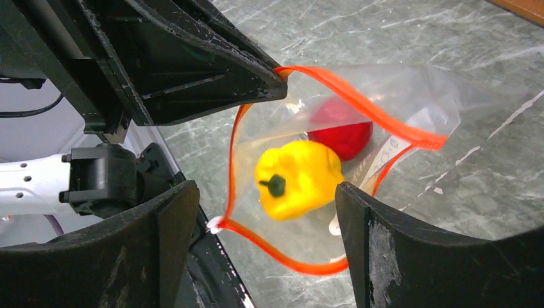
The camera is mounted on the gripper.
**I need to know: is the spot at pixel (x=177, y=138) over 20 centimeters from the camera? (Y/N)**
Y

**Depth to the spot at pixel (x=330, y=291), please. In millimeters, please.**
316 millimeters

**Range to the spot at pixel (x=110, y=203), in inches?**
12.8 inches

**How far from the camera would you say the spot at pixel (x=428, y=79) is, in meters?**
0.330 meters

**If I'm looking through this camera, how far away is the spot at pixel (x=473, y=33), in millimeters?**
329 millimeters

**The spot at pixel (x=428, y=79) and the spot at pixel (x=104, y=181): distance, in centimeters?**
40.0 centimeters

